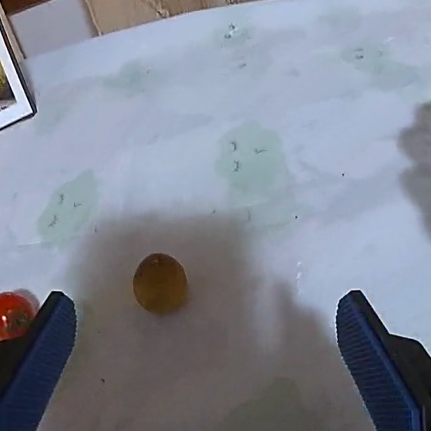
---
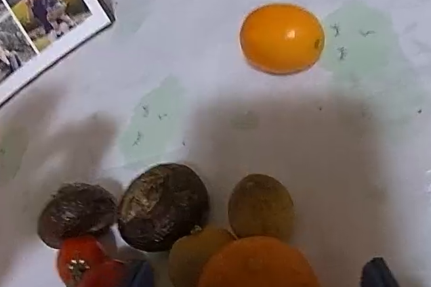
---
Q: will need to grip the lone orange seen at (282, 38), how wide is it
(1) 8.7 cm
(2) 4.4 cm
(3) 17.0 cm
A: (2)
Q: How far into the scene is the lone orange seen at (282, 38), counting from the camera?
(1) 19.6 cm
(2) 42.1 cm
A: (1)
